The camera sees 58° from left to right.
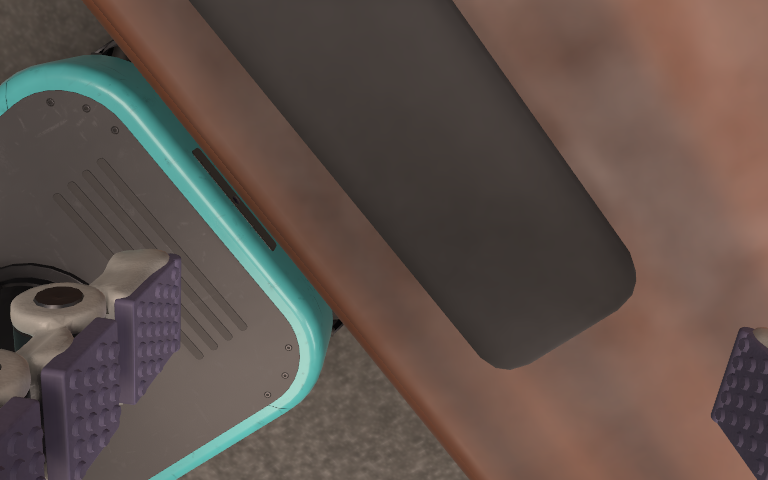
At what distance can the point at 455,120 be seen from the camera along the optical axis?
0.145 metres

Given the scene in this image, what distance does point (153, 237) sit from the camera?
2.435ft

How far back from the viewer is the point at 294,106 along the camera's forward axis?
147 millimetres

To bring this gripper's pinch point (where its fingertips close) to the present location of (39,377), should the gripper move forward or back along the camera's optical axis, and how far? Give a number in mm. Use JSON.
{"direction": "back", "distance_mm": 45}

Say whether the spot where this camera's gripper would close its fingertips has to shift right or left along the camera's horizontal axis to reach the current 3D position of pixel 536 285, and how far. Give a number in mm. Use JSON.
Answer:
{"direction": "right", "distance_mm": 20}

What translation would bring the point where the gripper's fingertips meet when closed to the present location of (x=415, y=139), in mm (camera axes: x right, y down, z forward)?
(-8, -42, 0)

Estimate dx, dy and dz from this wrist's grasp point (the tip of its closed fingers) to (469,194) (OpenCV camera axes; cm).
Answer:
(0.4, -3.0, 0.3)

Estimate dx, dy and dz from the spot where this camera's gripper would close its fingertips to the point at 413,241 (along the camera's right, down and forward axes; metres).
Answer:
(-0.008, -0.020, 0.008)

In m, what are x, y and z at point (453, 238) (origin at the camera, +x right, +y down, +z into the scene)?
(0.016, 0.000, 0.155)

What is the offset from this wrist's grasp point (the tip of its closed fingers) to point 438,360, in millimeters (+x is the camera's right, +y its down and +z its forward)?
(2, 15, 58)

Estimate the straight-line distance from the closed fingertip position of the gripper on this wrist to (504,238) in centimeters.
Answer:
2.5

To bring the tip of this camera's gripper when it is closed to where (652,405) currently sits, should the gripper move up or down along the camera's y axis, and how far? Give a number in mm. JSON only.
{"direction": "down", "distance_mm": 29}

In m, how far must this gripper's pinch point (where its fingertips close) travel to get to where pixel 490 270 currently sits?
0.019

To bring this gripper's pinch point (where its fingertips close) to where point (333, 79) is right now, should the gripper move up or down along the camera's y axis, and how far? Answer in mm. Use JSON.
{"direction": "up", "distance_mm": 54}

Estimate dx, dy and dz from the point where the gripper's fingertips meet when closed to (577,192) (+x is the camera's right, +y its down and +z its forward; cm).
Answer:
(2.9, -3.1, 0.6)

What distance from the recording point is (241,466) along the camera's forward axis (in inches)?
44.73

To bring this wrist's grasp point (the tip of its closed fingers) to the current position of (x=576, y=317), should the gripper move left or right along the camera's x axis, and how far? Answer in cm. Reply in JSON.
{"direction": "right", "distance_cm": 3.0}

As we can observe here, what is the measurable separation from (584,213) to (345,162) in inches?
2.15

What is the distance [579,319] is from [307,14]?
0.091 metres

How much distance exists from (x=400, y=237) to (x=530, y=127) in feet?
0.123
